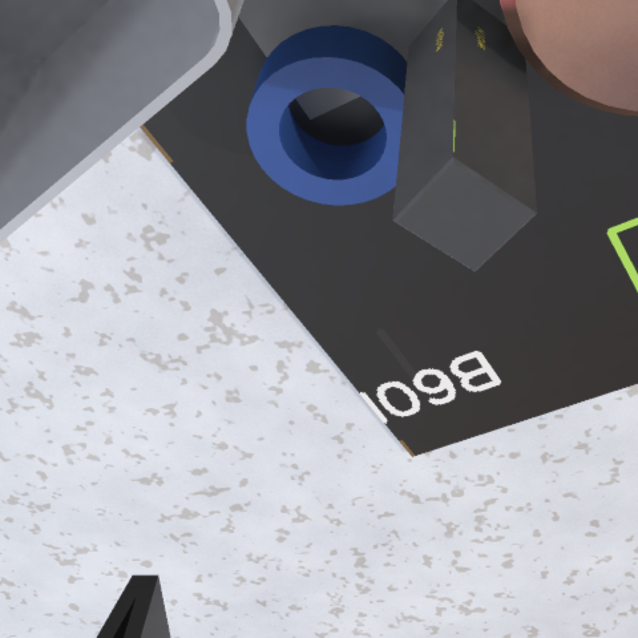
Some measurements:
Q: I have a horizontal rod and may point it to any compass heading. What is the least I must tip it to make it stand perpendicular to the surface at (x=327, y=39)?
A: 0°
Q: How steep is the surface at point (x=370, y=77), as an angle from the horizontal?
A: 1°
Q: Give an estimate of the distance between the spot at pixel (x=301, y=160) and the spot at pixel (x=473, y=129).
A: 0.09 m
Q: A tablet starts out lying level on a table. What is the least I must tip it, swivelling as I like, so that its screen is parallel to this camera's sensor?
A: 43°
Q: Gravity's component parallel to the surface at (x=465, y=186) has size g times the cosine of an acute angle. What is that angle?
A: 90°
